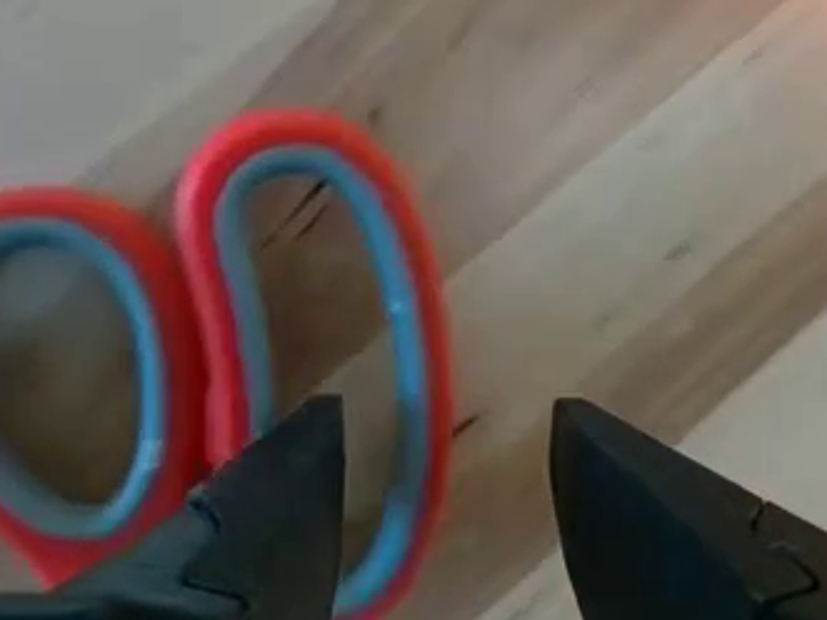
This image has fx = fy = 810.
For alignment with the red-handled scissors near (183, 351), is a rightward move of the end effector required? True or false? false
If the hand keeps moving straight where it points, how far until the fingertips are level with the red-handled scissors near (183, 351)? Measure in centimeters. 0.8 centimeters in the pointing direction.
